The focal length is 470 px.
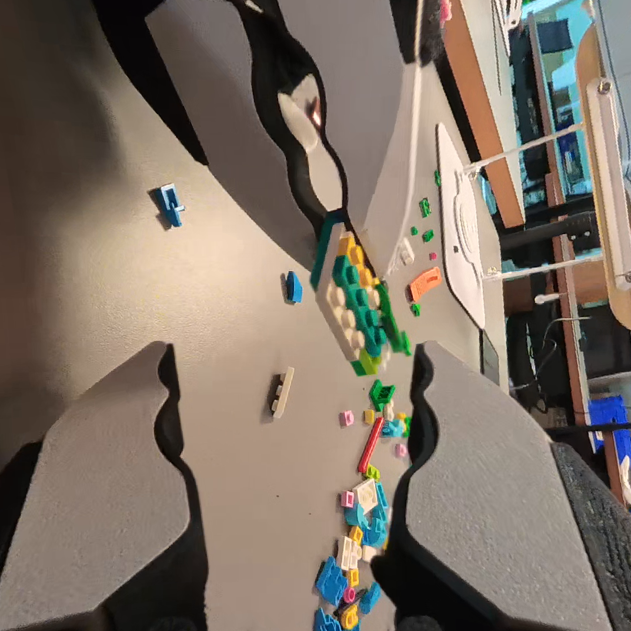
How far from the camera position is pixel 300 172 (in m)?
0.15

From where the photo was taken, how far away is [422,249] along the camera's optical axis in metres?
0.47

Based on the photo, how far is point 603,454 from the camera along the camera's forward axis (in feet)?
5.48

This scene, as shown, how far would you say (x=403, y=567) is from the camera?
6.9 cm

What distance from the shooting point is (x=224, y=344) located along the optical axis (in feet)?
0.65

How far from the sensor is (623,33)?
0.51m

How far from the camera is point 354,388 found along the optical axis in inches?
11.47

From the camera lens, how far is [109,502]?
0.07m

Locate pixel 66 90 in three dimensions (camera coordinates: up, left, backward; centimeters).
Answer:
(7.0, 8.0, -15.8)

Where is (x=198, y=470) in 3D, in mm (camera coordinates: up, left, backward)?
(-59, 44, -169)

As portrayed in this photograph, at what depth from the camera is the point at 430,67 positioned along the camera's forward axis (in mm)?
629

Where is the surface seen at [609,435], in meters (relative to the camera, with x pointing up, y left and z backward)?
(-0.418, -0.987, -1.593)
